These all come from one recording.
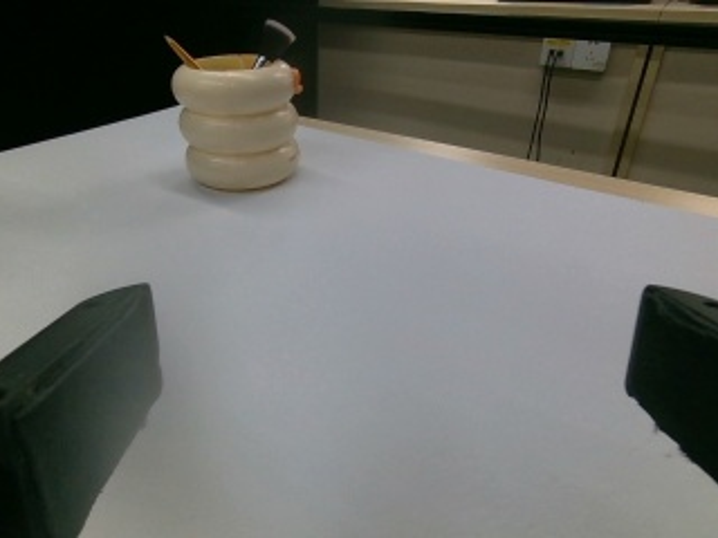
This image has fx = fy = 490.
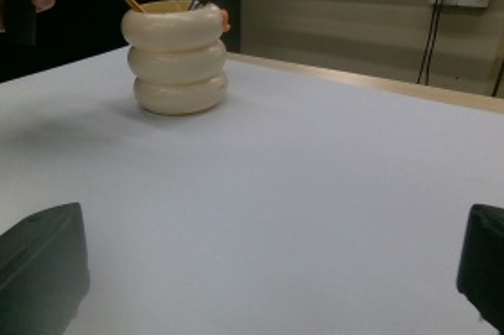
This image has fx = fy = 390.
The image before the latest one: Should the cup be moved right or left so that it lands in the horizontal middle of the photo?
Right

